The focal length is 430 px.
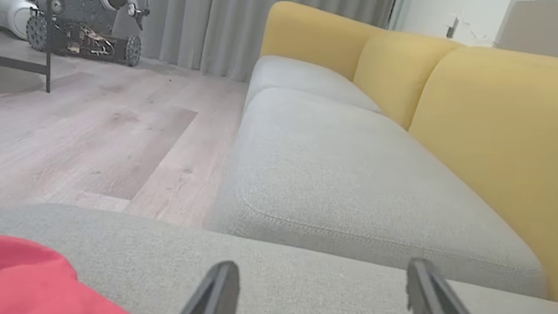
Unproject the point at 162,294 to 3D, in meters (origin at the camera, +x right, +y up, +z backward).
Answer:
(-0.089, -0.104, -0.323)

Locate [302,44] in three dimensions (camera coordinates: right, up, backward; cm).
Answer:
(15.4, 70.1, -288.1)

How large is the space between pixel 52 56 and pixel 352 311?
2.98 meters

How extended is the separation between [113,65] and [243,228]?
2785mm

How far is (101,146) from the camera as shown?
163.5cm

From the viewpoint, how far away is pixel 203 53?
3.71 meters

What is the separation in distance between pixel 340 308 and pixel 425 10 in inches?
109.44

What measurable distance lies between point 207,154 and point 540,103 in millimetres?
1247

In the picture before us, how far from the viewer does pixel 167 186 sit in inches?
55.96

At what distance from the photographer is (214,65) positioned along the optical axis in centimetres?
373.5

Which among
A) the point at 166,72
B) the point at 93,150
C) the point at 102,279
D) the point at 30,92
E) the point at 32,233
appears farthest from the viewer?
the point at 166,72

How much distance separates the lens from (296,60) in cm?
289.4

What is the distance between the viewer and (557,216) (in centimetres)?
73.3

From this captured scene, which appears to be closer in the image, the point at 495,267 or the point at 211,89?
the point at 495,267

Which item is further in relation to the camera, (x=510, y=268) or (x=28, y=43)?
(x=28, y=43)

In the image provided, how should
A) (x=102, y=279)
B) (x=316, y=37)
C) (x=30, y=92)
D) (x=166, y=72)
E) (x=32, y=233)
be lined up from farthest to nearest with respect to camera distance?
1. (x=166, y=72)
2. (x=316, y=37)
3. (x=30, y=92)
4. (x=32, y=233)
5. (x=102, y=279)

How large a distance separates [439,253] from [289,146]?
0.37 meters

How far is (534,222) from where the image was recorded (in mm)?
786

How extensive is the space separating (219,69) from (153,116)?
5.479ft

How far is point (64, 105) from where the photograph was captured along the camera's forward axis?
197.1cm

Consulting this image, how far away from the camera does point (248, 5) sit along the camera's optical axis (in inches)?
142.53

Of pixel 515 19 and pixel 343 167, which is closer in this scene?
pixel 343 167

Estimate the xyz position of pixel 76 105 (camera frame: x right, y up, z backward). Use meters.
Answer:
(-0.878, 0.214, -2.015)
